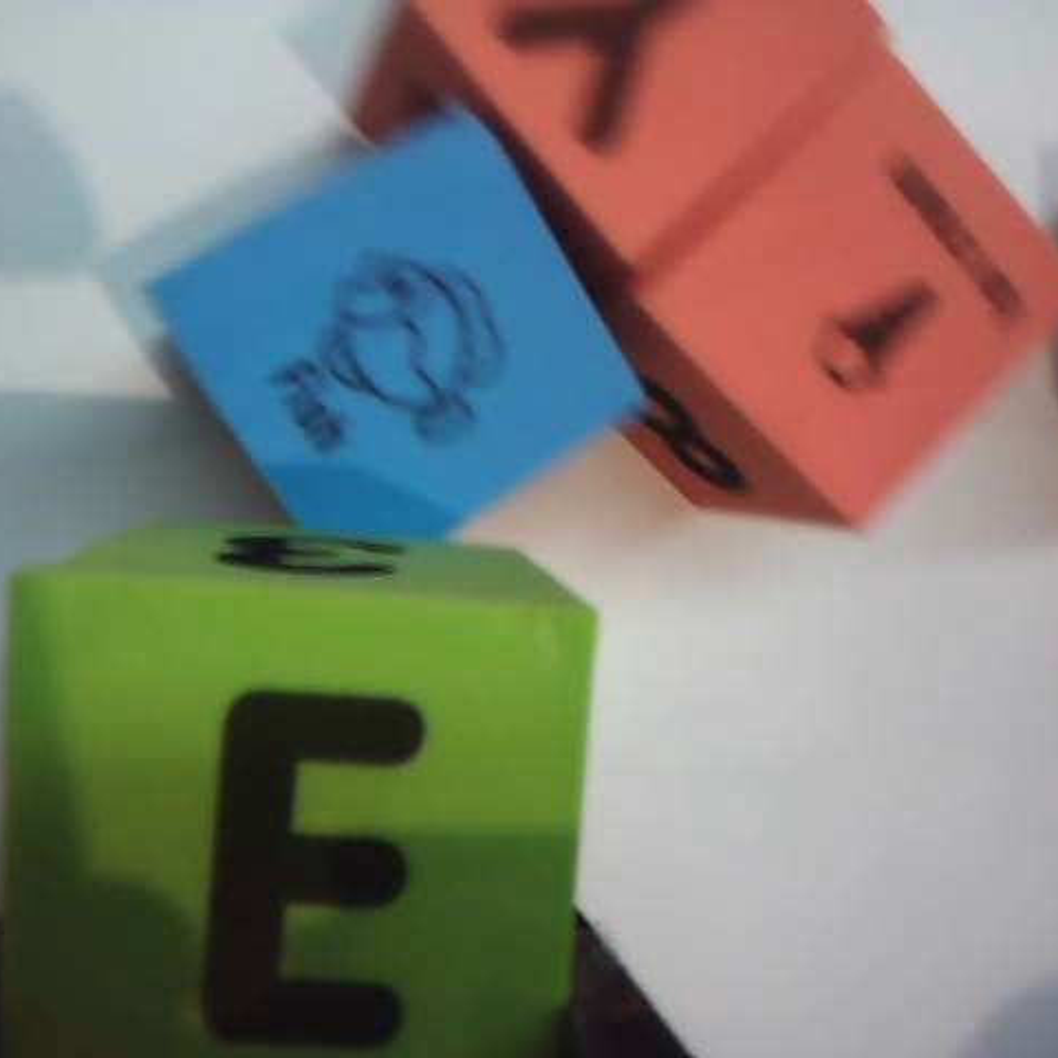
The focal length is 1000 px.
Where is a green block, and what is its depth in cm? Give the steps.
Location: (298, 816)
Edge pixels: (5, 789), (582, 801)
Size in pixels = √((582 − 5)² + (801 − 789)²) = 577 px
Physical size ≈ 4.6 cm
Distance from the camera = focal length × physical size / size in pixels = 1000 × 4.6 / 577 = 8.0 cm
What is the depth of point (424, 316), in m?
0.131
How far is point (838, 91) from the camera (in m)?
0.138
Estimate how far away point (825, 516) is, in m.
0.149
